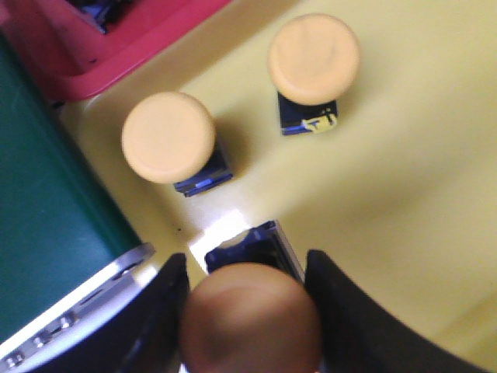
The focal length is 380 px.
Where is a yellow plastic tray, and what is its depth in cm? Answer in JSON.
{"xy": [390, 190], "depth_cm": 21.9}
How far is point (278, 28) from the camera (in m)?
0.23
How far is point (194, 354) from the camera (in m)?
0.09
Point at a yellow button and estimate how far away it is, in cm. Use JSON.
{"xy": [168, 139], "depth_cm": 15.5}
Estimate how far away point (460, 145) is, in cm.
21.8
